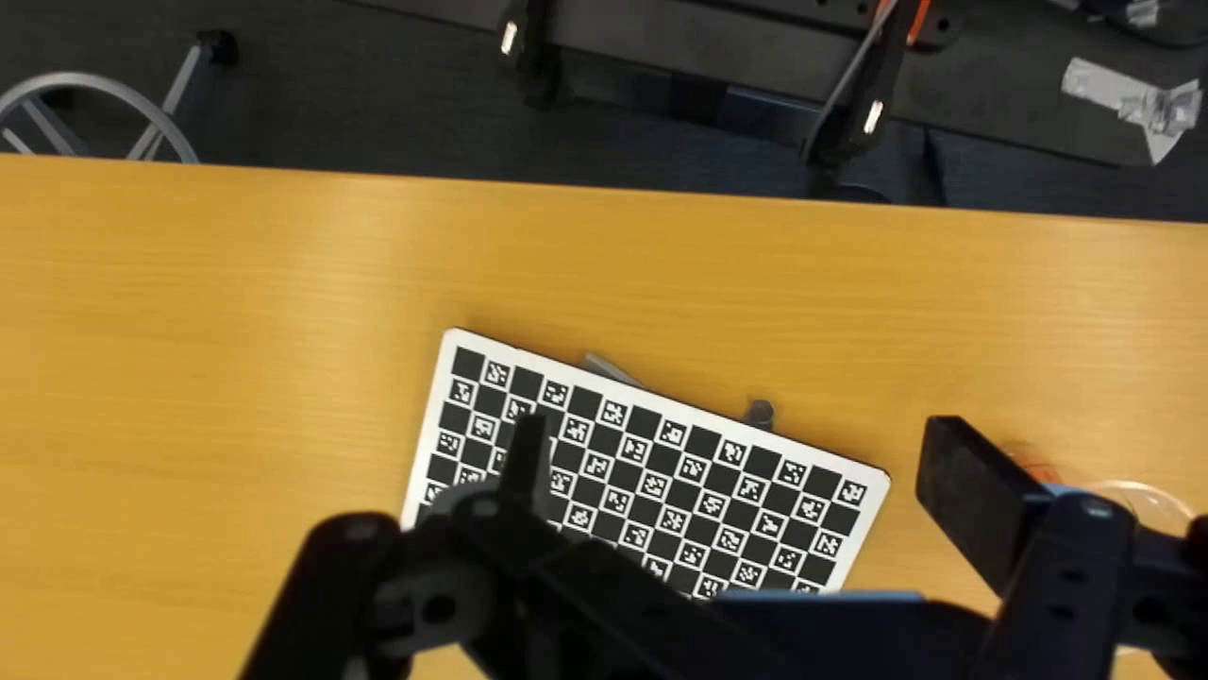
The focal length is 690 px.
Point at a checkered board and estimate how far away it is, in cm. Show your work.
Position in the image: (740, 511)
Edge pixels: (423, 426), (866, 532)
Span in the image = √((866 − 423)² + (532 − 426)²) = 456 px
Actual span ≈ 30.1 cm
Depth = focal length × actual span / span in the image = 690 × 30.1 / 456 = 45.5 cm
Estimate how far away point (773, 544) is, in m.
0.459
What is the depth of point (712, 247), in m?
0.441
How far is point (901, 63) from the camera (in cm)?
46.2
